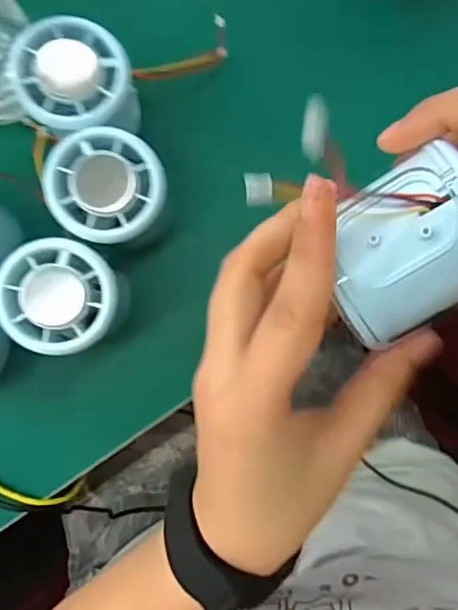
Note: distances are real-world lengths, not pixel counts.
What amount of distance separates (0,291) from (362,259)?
0.620ft

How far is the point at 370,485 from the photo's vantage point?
0.437 m

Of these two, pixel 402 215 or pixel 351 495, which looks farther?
pixel 351 495

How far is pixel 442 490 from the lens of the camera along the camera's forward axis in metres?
0.455

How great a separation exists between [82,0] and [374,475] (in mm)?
417

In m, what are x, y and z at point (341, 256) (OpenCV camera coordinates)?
(0.037, -0.015, 0.171)

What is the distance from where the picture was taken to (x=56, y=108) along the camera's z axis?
28.4 centimetres

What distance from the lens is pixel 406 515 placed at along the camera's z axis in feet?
1.336

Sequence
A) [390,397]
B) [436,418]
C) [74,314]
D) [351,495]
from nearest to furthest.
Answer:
[390,397]
[74,314]
[351,495]
[436,418]

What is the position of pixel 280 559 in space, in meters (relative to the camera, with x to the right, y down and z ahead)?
(0.022, 0.103, 0.216)

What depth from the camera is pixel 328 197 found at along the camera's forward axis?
15.8cm

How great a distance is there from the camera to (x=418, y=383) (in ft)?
1.853

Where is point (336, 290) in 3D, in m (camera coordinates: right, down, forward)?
(0.035, -0.005, 0.173)

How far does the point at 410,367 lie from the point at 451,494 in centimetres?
32.2

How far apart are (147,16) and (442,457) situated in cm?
44.2

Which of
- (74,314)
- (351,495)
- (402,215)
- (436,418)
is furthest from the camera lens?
(436,418)

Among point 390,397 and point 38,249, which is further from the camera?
point 38,249

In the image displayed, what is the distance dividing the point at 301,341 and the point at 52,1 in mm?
309

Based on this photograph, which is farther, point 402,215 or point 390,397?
point 390,397

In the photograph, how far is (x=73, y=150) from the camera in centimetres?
28.1

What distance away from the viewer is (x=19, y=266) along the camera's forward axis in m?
0.282

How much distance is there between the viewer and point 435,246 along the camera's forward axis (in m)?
0.164

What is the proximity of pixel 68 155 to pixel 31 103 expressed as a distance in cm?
3.0
